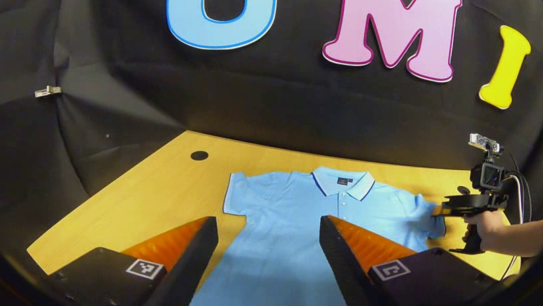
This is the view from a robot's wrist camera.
> Can you measure the spot at (173,45) to the spot at (181,180) in millimeters?
388 millimetres
> For the spot at (239,128) and the spot at (226,67), which is farther from the camera?
the spot at (239,128)
> Measured from the camera, is the spot at (394,173) farther than the spot at (237,256)? Answer yes or no.
yes
> Measure the straight-line distance from the spot at (394,173) to the spot at (226,67). Give it in millimeters.
553 millimetres
> How far is the spot at (237,256) from the spot at (239,128) in millimeters?
422 millimetres
> Could you estimate how far the spot at (181,180) is from the camera in millimeters?
487 millimetres
> the camera and the spot at (173,45) less than 1000 millimetres apart? Answer yes or no.
yes
> How far away from the viewer does the spot at (418,197) sit in millimeters?
441 millimetres
